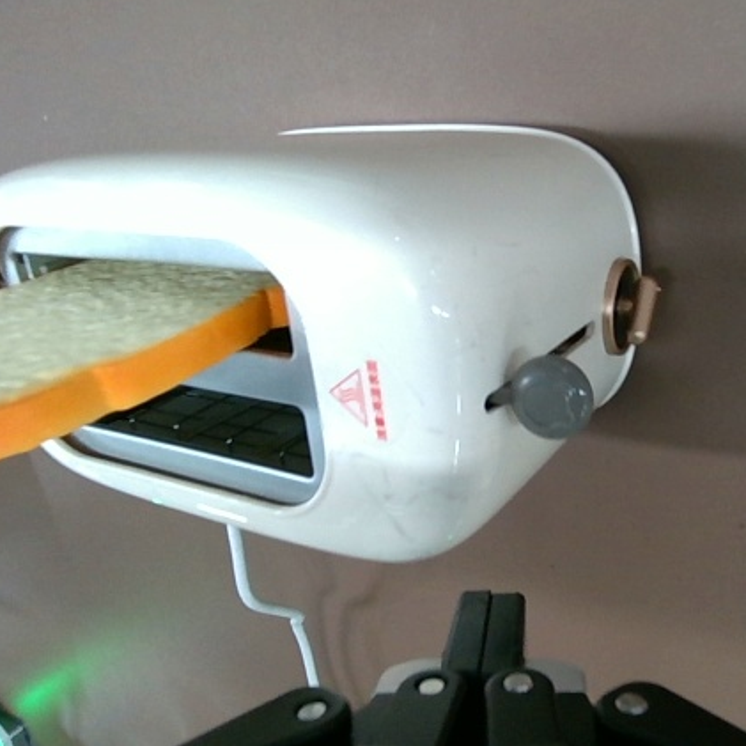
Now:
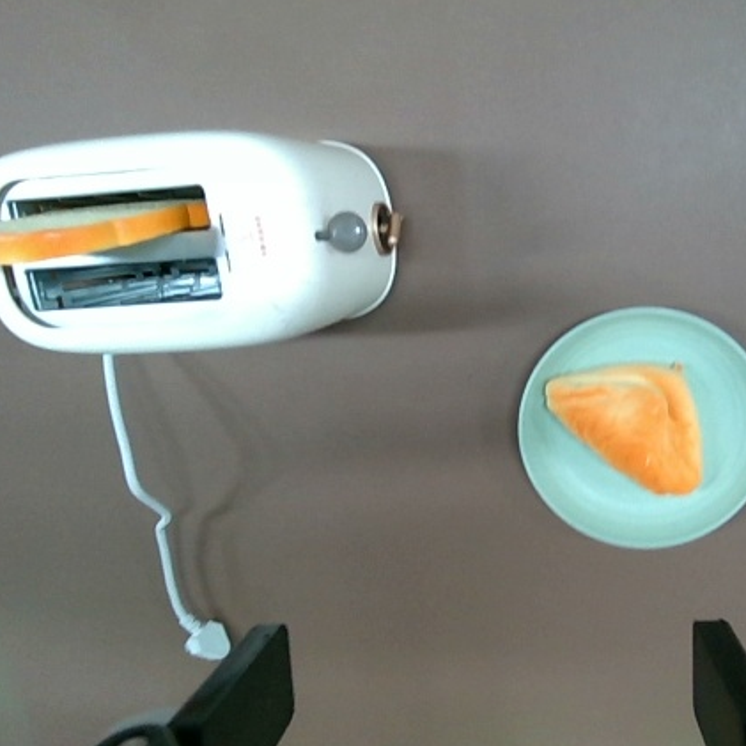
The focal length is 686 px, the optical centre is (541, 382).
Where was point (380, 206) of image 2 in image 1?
[621, 266]
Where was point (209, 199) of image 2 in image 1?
[290, 301]
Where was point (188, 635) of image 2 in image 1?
hidden
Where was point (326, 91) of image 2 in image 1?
[545, 27]
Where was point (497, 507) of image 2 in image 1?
out of view
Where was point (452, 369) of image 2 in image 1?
[716, 511]
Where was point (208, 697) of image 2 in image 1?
on the gripper
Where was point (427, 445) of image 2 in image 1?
[660, 606]
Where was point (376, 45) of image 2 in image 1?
out of view
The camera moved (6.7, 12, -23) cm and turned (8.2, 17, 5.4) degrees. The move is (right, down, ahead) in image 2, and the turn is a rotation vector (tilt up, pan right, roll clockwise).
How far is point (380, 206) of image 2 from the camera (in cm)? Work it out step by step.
Same point in image 1: (621, 266)
Lens distortion: small
Without the rotation = (621, 266) rotated by (-8.2, -17, -5.4) degrees = (409, 368)
Shift in y = 368 - 206 = 162 px
Pixels from centre = 368 - 382 = -14 px
Depth = (focal length × move down - pixels from centre × move ahead) / shift = (686 × 12 - (-14) × (-23)) / 162 = (8232 - 322) / 162 = 7910 / 162 = 48.8 cm
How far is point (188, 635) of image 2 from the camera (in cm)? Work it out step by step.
Same point in image 1: hidden, so can't triangulate
Estimated depth ≈ 66.6 cm
